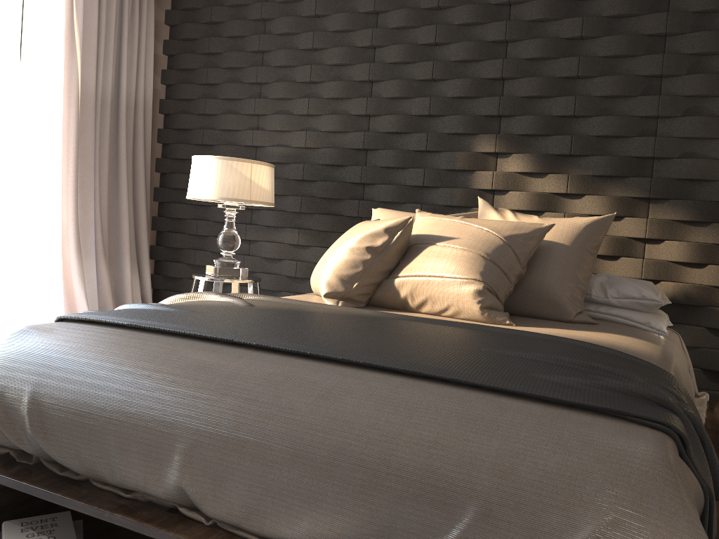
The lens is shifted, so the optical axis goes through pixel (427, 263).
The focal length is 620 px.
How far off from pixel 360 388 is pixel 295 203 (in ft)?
8.58

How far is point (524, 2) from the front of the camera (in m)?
3.27

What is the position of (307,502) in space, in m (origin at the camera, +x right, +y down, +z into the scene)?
(-0.23, 0.46, 1.20)

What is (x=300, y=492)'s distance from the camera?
3.96 ft

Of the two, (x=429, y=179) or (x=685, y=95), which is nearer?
(x=685, y=95)

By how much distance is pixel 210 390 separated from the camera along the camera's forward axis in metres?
1.39

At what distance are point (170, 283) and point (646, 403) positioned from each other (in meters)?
3.63

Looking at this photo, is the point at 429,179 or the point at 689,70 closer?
the point at 689,70

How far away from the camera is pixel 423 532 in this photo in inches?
43.9

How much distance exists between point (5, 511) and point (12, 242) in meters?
2.17

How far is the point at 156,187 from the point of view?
4.33 meters

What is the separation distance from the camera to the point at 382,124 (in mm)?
3579

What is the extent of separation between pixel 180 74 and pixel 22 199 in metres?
1.33

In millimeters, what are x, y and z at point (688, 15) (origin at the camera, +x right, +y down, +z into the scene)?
(1249, -1188, 2954)

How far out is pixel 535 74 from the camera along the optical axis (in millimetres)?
3253

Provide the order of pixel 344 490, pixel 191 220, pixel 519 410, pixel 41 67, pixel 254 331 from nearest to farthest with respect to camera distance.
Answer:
pixel 344 490
pixel 519 410
pixel 254 331
pixel 41 67
pixel 191 220

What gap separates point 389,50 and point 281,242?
52.4 inches

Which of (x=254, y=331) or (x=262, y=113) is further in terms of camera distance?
(x=262, y=113)

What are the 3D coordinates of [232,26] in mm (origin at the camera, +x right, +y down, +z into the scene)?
(-1250, -1519, 3956)

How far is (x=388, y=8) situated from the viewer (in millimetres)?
3552

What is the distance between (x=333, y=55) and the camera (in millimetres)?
3683

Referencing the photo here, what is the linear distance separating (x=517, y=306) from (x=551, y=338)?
0.66 meters

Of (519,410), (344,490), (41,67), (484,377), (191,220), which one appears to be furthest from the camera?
(191,220)
